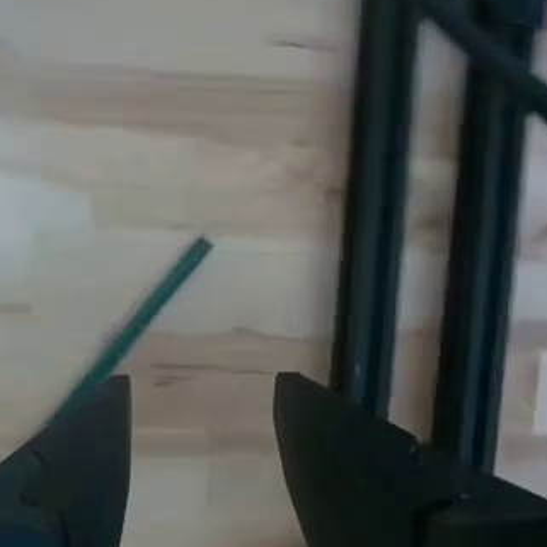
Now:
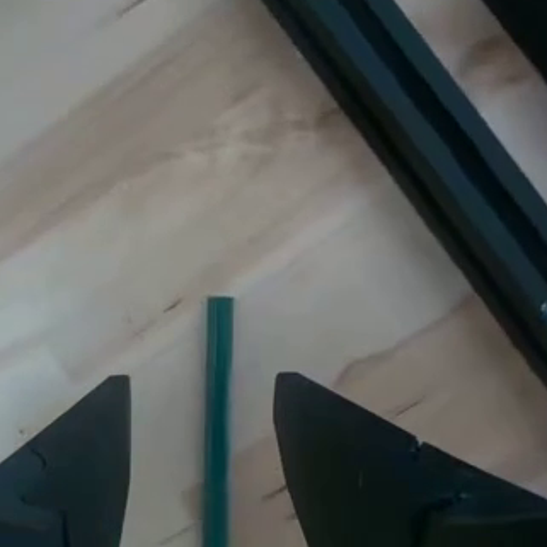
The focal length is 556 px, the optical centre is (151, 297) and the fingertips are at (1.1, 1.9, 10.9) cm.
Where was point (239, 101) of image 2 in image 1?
[297, 145]
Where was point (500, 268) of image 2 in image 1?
[352, 333]
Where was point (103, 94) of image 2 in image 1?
[231, 79]
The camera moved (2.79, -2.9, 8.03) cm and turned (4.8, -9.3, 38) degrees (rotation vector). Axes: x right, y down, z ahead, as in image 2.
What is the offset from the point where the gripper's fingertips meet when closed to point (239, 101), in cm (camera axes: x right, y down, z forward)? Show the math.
In image 1: (297, 145)
Lens distortion: small
With the camera's turn undone = (297, 145) rotated by (-4.8, 9.3, -38) degrees = (272, 99)
Shift in x = 272 - 239 = 33 px
Pixels from centre = 272 - 151 = 121 px
Depth = (focal length * move right - pixels from centre * move ahead) / shift = (556 * 2.79 - 121 * 8.03) / 33 = (1551.24 - 971.63) / 33 = 579.61 / 33 = 17.6 cm
Right of the camera = (x - centre x) * depth / focal length = (239 - 151) * 17.6 / 556 = 2.8 cm
Down from the camera = (y - centre y) * depth / focal length = (101 - 297) * 17.6 / 556 = -6.2 cm
Offset = (right, down, depth) - fingertips = (2.8, -6.2, 17.6) - (1.1, 1.9, 10.9) = (1.7, -8.1, 6.7) cm
Between the fingers? no
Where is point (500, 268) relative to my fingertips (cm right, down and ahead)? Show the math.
In image 1: (352, 333)
Lens distortion: small
With the camera's turn undone = (352, 333) rotated by (-4.8, 9.3, -38) degrees = (447, 209)
Shift in y = 209 - 268 = -59 px
Pixels from centre = 209 - 297 = -88 px
Depth = (focal length * move down - pixels from centre * move ahead) / shift = (556 * (-2.9) - (-88) * 8.03) / (-59) = (-1612.4 - (-706.64)) / (-59) = -905.76 / (-59) = 15.4 cm
Right of the camera = (x - centre x) * depth / focal length = (500 - 151) * 15.4 / 556 = 9.7 cm
Down from the camera = (y - centre y) * depth / focal length = (268 - 297) * 15.4 / 556 = -0.8 cm
Offset = (right, down, depth) - fingertips = (9.7, -0.8, 15.4) - (1.1, 1.9, 10.9) = (8.6, -2.7, 4.5) cm
Between the fingers? no
